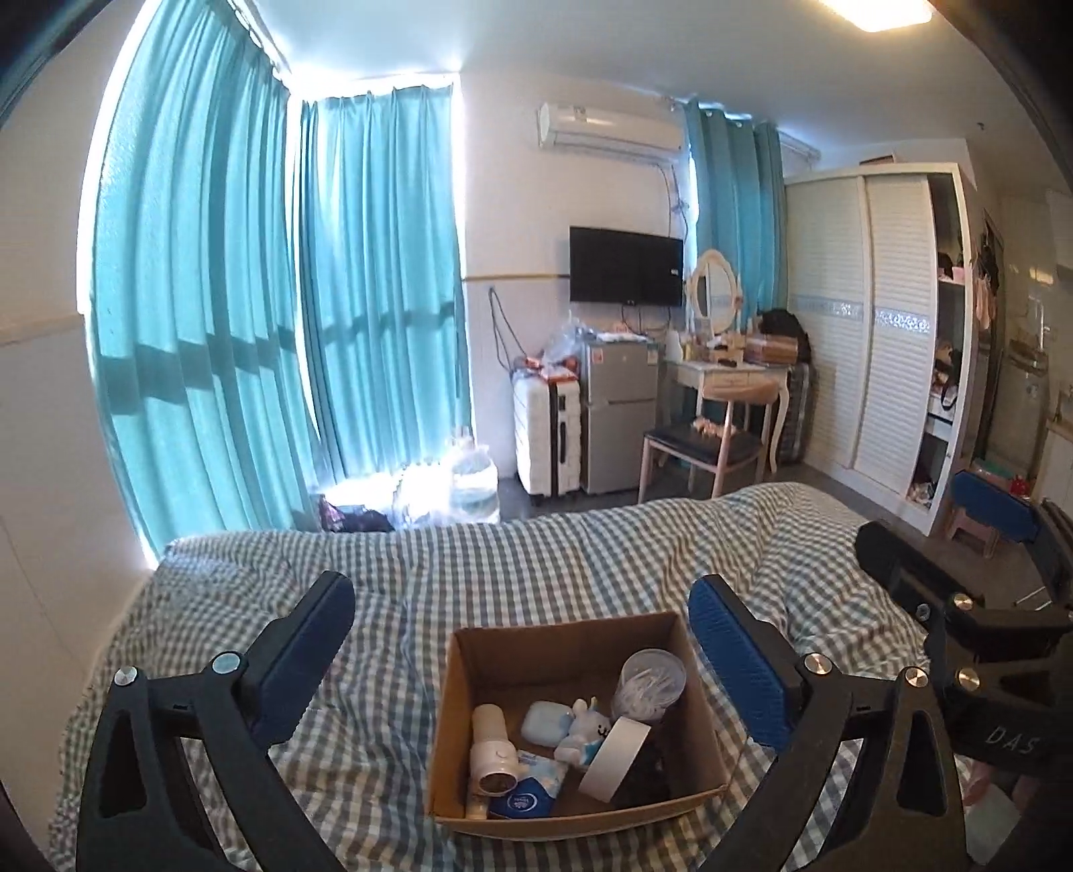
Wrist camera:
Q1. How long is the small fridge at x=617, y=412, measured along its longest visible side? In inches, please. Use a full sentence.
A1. The longest side of the small fridge at x=617, y=412 is approximately 31.5 in.

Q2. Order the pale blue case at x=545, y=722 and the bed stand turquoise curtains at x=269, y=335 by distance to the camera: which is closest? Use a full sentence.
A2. From the camera's viewpoint, the closer of the pale blue case at x=545, y=722 and the bed stand turquoise curtains at x=269, y=335 is the pale blue case.

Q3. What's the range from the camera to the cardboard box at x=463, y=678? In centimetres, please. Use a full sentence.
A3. The cardboard box at x=463, y=678 appears at a camera distance of 35.9 cm.

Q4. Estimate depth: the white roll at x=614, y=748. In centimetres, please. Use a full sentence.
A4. From where the picture was taken, the white roll at x=614, y=748 is about 26.7 cm away.

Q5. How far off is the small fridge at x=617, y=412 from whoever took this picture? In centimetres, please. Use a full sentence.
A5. The camera is separated from the small fridge at x=617, y=412 by 207.0 cm.

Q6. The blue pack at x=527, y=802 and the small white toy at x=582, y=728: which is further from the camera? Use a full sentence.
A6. Of the blue pack at x=527, y=802 and the small white toy at x=582, y=728, the one with the larger depth is the small white toy.

